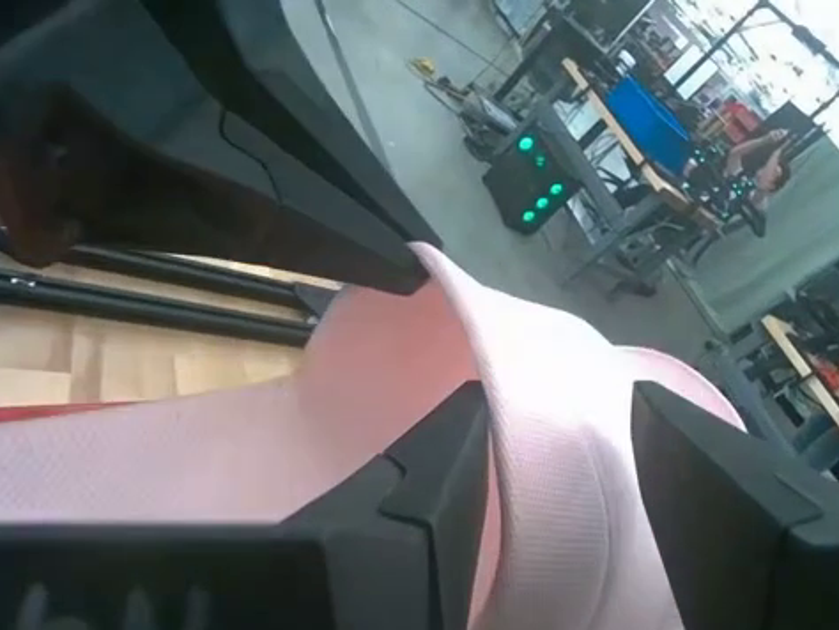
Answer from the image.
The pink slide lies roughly 1.2 inches from the fingertips.
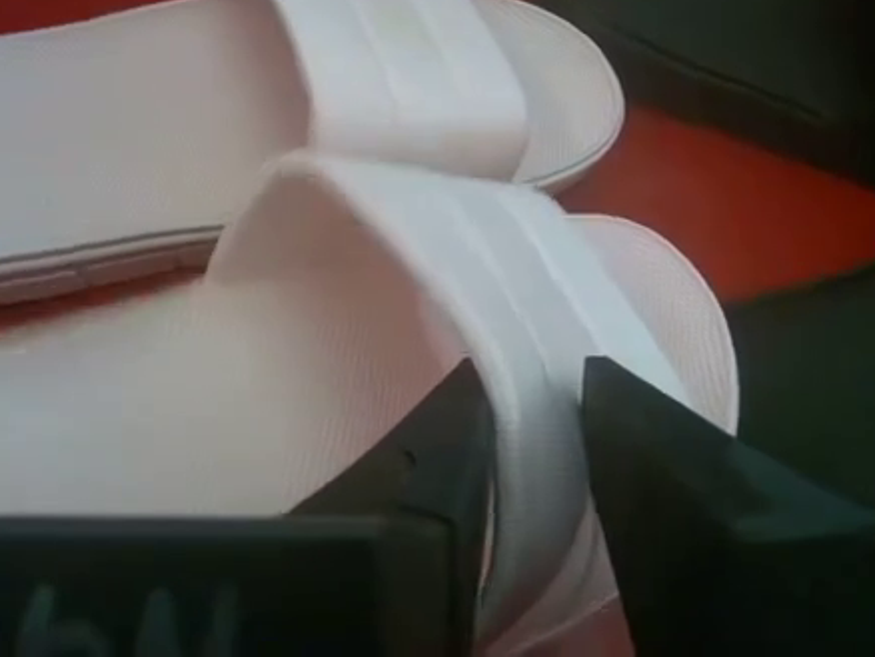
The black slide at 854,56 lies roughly 10.0 inches from the fingertips.
